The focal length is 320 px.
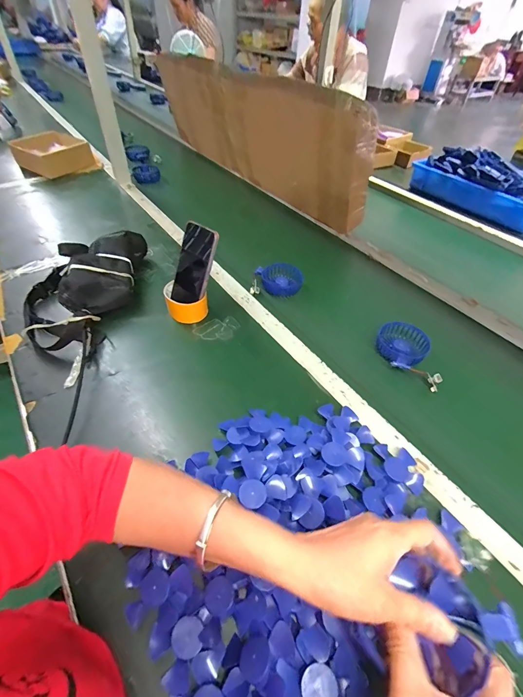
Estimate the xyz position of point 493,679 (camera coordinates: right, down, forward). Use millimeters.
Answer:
(158, 226, 218)

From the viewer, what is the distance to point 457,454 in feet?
2.464

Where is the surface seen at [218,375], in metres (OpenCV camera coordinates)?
(-0.075, 0.047, 0.561)

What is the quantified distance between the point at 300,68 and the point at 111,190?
129.7cm

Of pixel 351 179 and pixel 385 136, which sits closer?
pixel 351 179

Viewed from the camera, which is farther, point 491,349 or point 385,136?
point 385,136

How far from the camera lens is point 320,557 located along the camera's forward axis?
24.7cm

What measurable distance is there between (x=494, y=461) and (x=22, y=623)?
2.785 ft

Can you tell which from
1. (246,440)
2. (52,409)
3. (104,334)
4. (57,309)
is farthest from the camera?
(57,309)

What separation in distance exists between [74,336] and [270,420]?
1.160 ft

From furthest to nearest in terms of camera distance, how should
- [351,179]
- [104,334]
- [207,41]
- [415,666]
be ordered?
[207,41] > [351,179] > [104,334] > [415,666]

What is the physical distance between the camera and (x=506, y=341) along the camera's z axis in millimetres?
676

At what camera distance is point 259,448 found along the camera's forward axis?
0.420 metres

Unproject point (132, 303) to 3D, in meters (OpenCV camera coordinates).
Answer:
(-0.250, -0.086, 0.622)

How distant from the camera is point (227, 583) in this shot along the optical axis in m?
0.324

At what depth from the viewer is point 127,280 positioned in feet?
2.002

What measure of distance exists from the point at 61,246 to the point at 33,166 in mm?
614

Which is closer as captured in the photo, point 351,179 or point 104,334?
point 104,334

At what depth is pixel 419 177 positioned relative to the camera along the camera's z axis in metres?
1.042

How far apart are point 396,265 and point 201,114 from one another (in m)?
0.931

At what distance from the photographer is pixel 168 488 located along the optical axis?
274 millimetres

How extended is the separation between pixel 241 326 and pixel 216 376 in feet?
0.346

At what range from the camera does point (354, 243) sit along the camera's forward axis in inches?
32.67
